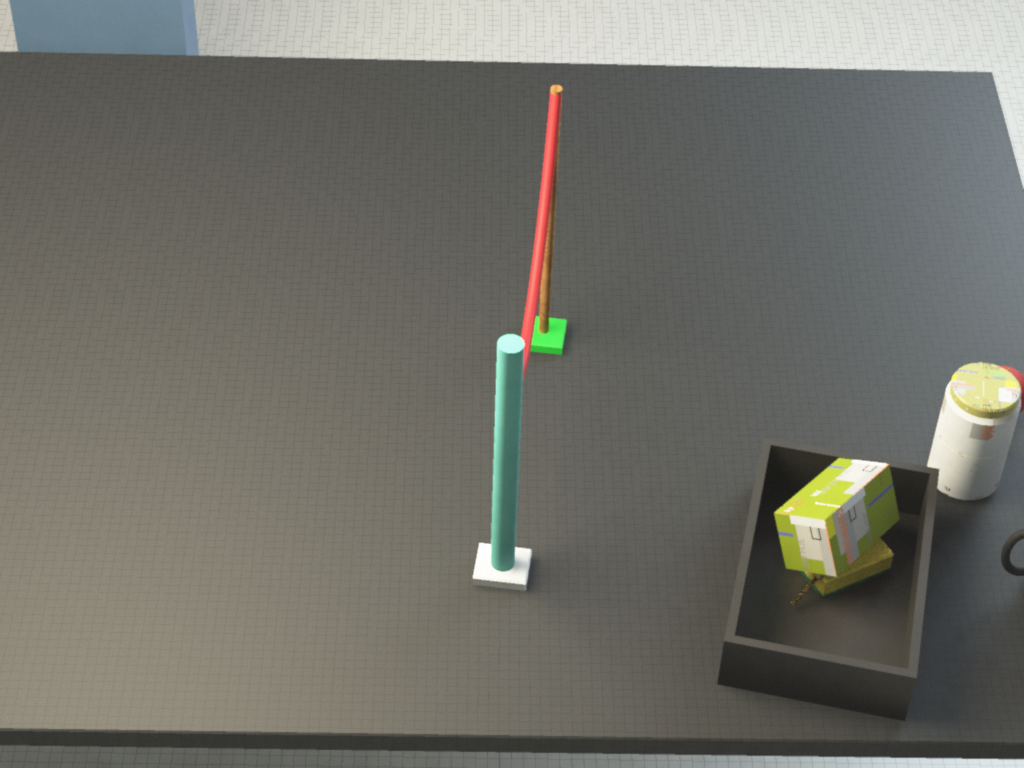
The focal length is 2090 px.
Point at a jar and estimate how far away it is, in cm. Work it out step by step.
Location: (975, 430)
Edges: (958, 498), (991, 364)
Span in the image = sqrt((991 - 958)^2 + (498 - 364)^2) = 138 px
True span ≈ 16.4 cm
Depth = focal length * true span / span in the image = 2090 * 16.4 / 138 = 248.4 cm
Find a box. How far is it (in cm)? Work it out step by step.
Location: (837, 516)
Edges: (785, 561), (890, 472)
Span in the image = sqrt((890 - 785)^2 + (561 - 472)^2) = 138 px
True span ≈ 15.5 cm
Depth = focal length * true span / span in the image = 2090 * 15.5 / 138 = 234.7 cm
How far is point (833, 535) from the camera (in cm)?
223.8
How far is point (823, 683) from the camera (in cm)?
219.0
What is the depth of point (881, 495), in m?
2.30
